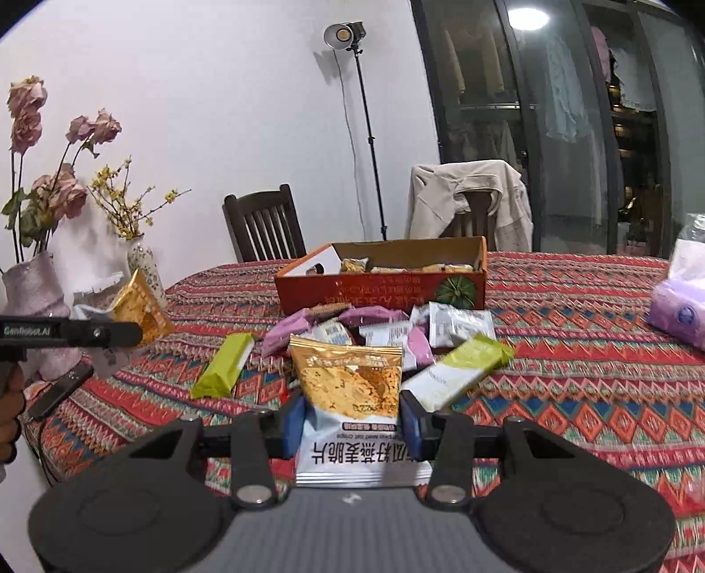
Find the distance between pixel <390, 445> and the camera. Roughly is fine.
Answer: 11 centimeters
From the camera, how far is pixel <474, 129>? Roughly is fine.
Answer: 188 centimeters
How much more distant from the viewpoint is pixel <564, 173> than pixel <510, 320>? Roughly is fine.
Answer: 135 centimeters
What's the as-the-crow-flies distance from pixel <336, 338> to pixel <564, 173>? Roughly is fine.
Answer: 214 centimeters
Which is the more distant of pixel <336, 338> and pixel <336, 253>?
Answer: Pixel <336, 253>
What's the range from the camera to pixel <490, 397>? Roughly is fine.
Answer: 28 centimeters
